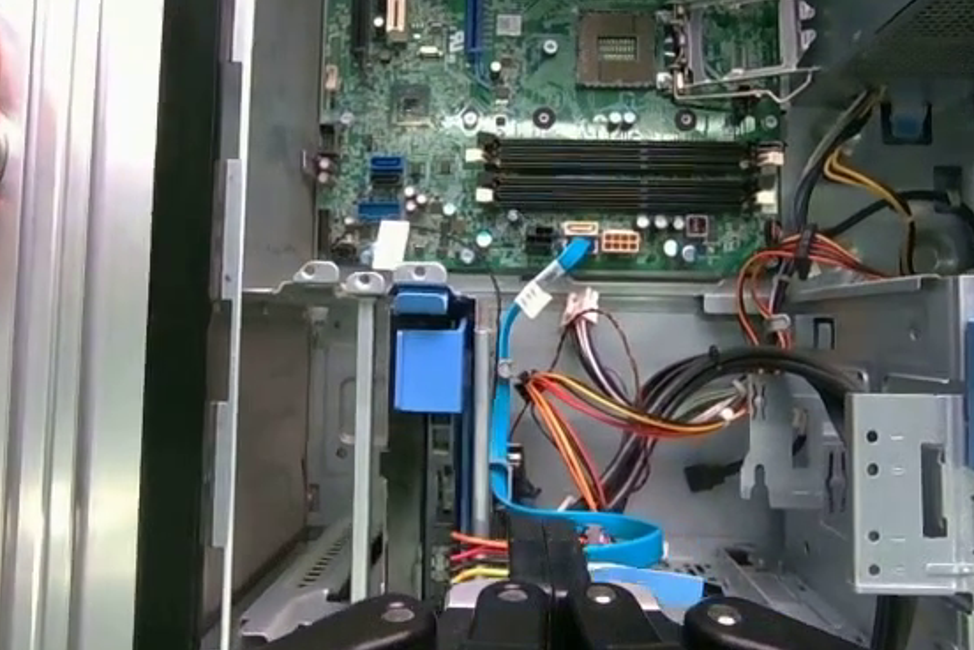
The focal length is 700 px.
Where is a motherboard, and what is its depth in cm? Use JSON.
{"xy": [560, 60], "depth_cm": 38.1}
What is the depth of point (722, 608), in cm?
10.6
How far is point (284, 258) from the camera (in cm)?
33.4
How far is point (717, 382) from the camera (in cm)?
36.1
